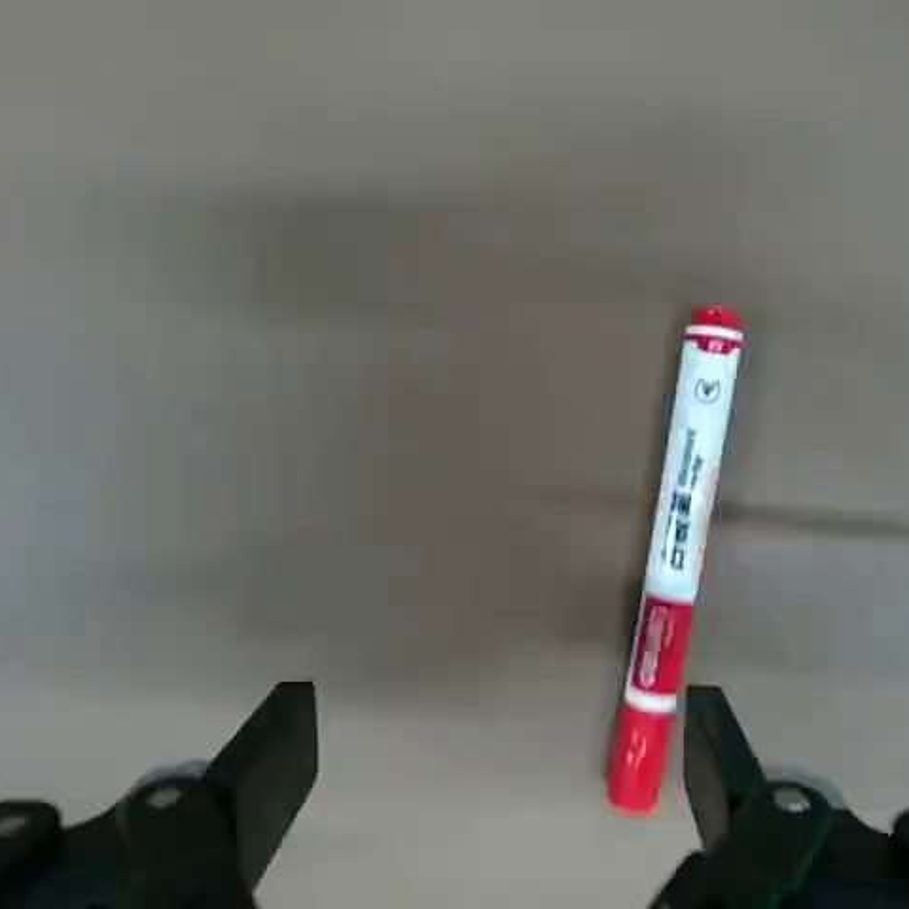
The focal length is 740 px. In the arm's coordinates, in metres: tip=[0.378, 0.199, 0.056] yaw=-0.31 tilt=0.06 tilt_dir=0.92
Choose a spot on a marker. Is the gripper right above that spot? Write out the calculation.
Marker: pixel (714, 339)
Spot straight below the gripper: (514, 623)
Gap right in the image ≈ 0.053 m
Gap up in the image ≈ 0.080 m
Image right, in the arm's axes = (cos(yaw), sin(yaw)) = (cos(-0.31), sin(-0.31)) = (0.952, -0.305)
Image up, in the arm's axes = (-sin(yaw), cos(yaw)) = (0.305, 0.952)
Move = gap right * image right + gap up * image up = 0.053 * (0.952, -0.305) + 0.080 * (0.305, 0.952) = (0.075, 0.060) m
Goal = tip + move = (0.378, 0.199) + (0.075, 0.060) = (0.453, 0.259) m
Length of the move = sqrt(0.075^2 + 0.060^2) = 0.096 m
Lined up (within 0.02 m)? 0.096 >= 0.02, so no
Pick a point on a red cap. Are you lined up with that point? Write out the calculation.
Red cap: pixel (642, 737)
Spot straight below the gripper: (514, 623)
Gap right in the image ≈ 0.035 m
Gap up in the image ≈ -0.029 m
Image right, in the arm's axes = (cos(yaw), sin(yaw)) = (cos(-0.31), sin(-0.31)) = (0.952, -0.305)
Image up, in the arm's axes = (-sin(yaw), cos(yaw)) = (0.305, 0.952)
Move = gap right * image right + gap up * image up = 0.035 * (0.952, -0.305) + (-0.029) * (0.305, 0.952) = (0.024, -0.038) m
Goal = tip + move = (0.378, 0.199) + (0.024, -0.038) = (0.402, 0.161) m
Length of the move = sqrt(0.024^2 + (-0.038)^2) = 0.045 m
Lined up (within 0.02 m)? 0.045 >= 0.02, so no
